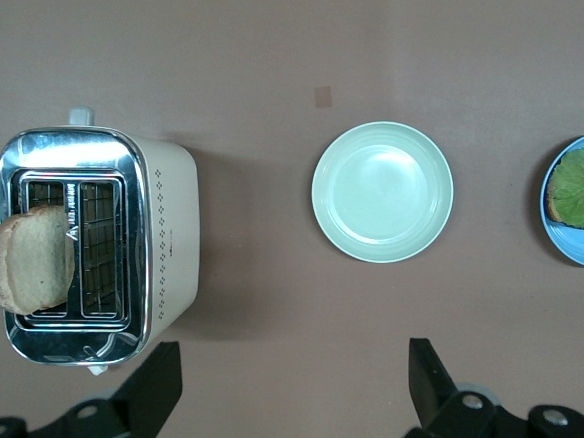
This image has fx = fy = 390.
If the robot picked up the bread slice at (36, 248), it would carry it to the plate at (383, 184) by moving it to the right in the frame.
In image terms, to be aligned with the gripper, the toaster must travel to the right.
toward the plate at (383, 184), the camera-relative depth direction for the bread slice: farther
